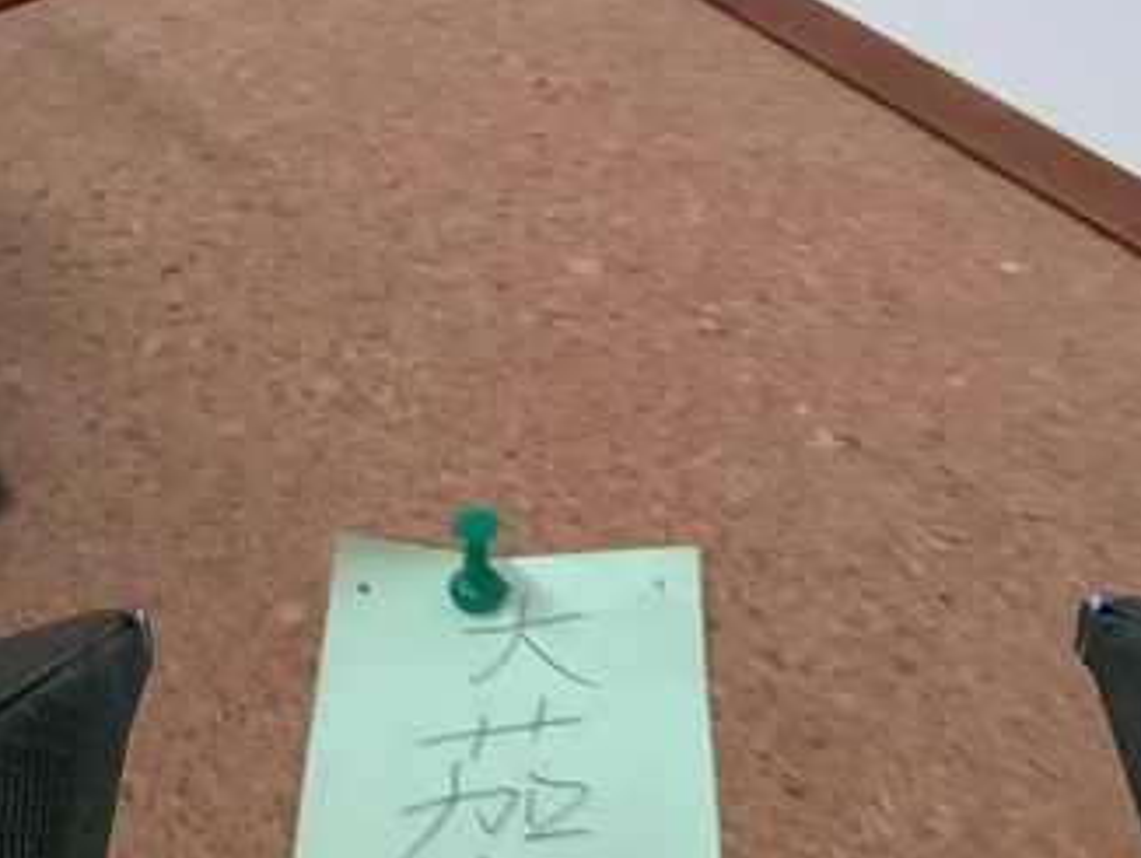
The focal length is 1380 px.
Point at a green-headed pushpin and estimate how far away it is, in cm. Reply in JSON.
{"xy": [477, 586], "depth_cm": 18.3}
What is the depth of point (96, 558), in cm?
19.0
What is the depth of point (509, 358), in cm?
21.8
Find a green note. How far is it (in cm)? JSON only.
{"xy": [509, 838], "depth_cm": 16.1}
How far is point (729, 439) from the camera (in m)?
0.206
